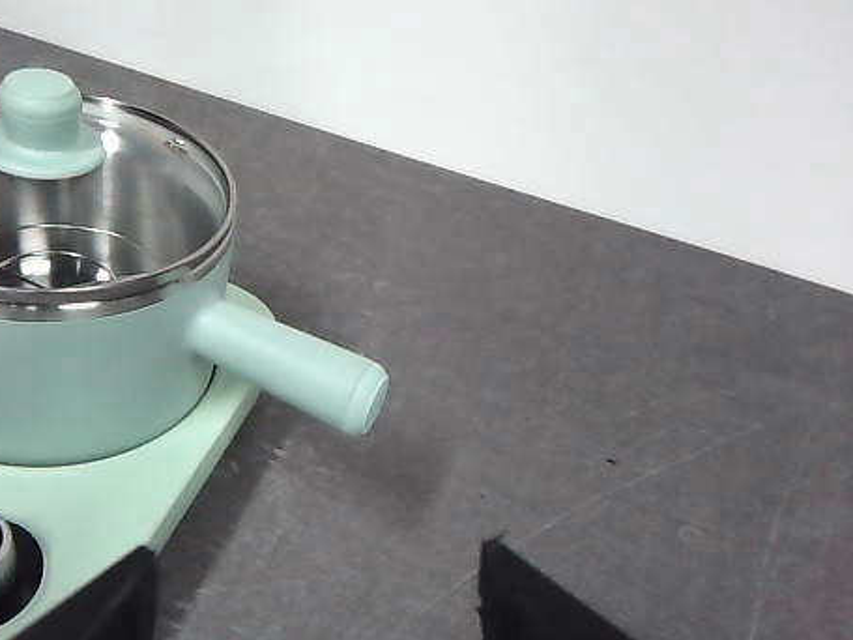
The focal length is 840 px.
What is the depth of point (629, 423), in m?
0.520
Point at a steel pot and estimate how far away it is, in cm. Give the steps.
Pixel: (42, 232)
Opposite edges: (89, 97), (125, 447)
Apparent span = √((125 - 89)² + (447 - 97)²) = 352 px
True span ≈ 15.6 cm
Distance from the camera = focal length × true span / apparent span = 840 × 15.6 / 352 = 37.2 cm
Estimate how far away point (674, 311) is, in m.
0.621
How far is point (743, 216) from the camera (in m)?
0.681
